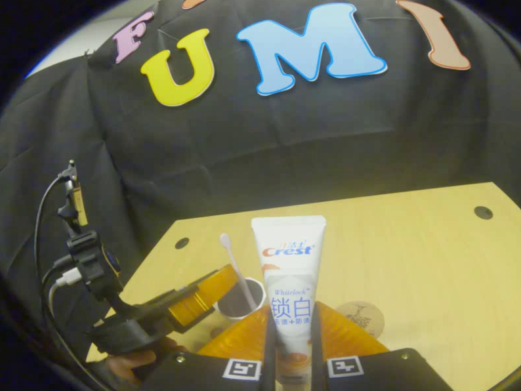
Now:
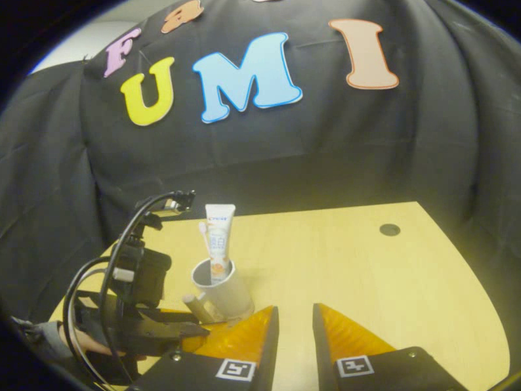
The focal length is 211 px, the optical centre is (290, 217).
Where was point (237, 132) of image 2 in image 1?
[306, 106]
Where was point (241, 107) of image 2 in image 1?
[310, 76]
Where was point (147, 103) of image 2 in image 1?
[179, 80]
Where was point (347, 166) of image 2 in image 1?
[433, 146]
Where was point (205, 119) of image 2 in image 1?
[262, 91]
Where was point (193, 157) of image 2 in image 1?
[249, 136]
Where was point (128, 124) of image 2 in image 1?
[156, 107]
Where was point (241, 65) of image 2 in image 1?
[304, 31]
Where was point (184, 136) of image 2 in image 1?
[234, 112]
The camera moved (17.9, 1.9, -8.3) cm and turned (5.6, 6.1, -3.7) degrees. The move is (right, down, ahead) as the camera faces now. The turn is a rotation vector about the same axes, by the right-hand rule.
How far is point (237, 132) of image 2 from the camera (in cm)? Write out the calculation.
Same point in image 1: (306, 106)
Lens distortion: too large to triangulate
Depth ≈ 60.0 cm
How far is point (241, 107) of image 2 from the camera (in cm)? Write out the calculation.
Same point in image 1: (310, 76)
Lens distortion: too large to triangulate
Depth ≈ 55.4 cm
